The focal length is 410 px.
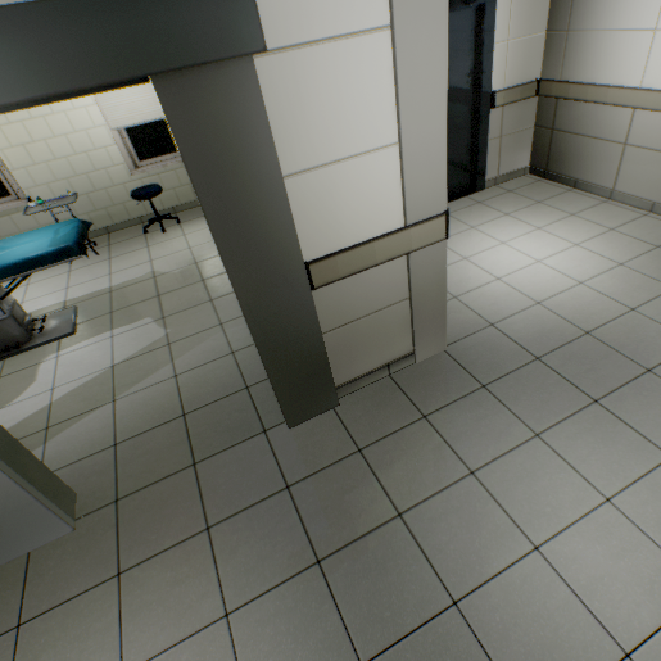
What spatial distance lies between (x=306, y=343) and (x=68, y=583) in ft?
6.09

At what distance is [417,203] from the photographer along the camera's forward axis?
2.40m

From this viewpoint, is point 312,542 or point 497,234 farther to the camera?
point 497,234

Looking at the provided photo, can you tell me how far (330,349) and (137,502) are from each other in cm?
155

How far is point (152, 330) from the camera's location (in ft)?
13.7

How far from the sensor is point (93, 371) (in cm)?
383

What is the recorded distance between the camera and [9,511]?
2.33 metres

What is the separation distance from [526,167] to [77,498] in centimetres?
617

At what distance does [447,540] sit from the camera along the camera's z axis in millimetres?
2097

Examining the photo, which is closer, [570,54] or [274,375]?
[274,375]

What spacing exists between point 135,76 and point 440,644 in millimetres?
2603

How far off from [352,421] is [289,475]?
21.8 inches

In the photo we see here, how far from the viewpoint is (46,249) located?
12.7 feet

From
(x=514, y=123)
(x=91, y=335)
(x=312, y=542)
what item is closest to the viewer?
(x=312, y=542)

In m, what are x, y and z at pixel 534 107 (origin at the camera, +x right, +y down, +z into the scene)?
(2.61, -2.84, 5.13)

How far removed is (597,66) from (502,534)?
488 centimetres

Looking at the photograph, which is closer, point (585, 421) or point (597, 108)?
point (585, 421)

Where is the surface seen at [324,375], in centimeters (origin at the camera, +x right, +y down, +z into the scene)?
(-3, 30, 275)

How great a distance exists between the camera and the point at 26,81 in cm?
145

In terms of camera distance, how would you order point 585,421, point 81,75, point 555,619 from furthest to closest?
point 585,421
point 555,619
point 81,75

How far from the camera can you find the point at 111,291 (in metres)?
4.99

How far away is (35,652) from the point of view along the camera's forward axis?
2.10 meters

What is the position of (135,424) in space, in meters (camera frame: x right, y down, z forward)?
(-1.47, 0.72, 3.21)
